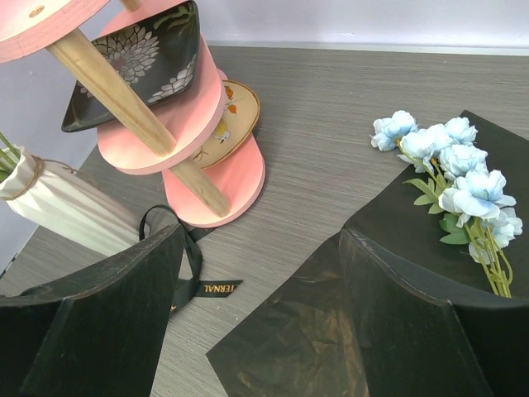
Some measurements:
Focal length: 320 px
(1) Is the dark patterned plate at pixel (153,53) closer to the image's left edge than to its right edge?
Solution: Yes
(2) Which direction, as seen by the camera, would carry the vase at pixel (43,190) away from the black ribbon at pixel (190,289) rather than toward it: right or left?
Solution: Left
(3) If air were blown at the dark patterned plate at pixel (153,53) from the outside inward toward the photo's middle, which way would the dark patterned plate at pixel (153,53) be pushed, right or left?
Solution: Right
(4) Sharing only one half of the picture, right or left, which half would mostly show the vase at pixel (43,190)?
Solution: Left
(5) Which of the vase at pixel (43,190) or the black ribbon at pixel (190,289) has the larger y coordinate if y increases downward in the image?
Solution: The black ribbon
